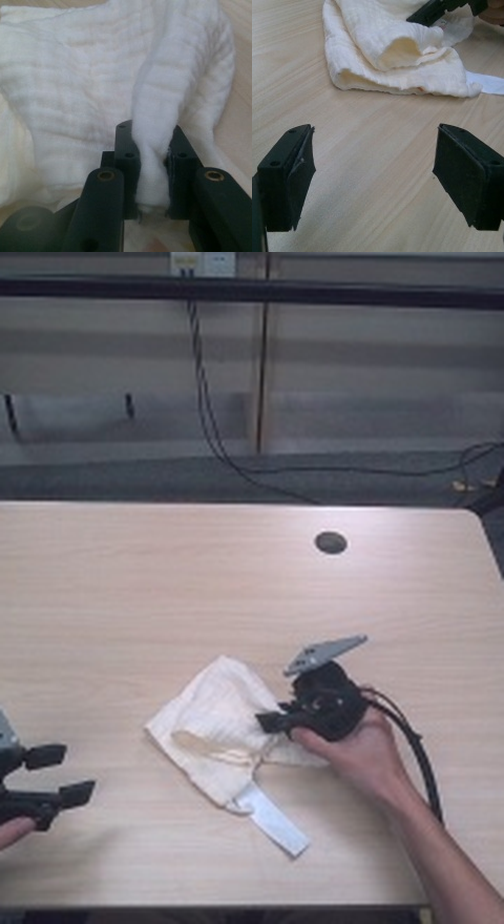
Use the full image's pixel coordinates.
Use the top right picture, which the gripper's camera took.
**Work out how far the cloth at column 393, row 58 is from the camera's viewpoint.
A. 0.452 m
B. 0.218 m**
B

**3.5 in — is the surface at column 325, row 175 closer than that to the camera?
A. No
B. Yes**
A

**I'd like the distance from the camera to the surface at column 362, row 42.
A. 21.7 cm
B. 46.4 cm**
A

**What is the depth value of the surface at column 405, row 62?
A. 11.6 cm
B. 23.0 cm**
B

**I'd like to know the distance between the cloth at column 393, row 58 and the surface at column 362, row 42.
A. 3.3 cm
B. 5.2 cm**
A

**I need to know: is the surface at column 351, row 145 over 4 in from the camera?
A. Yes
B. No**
A

